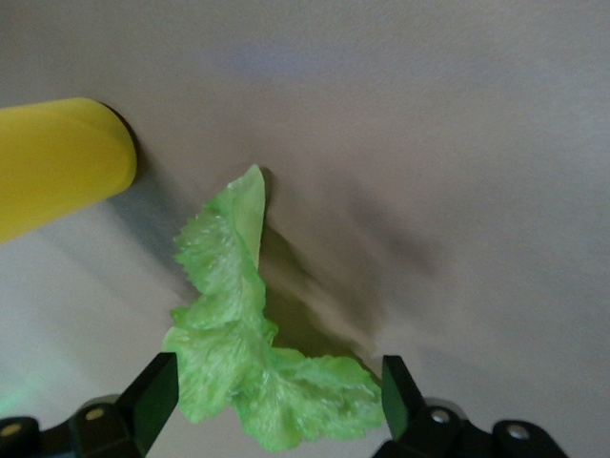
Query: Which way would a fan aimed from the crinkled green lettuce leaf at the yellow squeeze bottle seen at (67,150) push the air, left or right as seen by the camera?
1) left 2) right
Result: 1
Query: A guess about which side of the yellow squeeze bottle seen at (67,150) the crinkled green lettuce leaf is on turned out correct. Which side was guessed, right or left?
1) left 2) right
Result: 2
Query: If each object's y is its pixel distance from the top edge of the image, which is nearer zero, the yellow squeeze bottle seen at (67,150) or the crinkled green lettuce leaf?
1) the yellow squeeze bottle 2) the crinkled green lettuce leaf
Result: 1
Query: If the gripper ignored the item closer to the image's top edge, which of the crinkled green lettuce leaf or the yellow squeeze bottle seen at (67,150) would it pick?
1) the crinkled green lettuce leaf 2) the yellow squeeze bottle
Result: 1
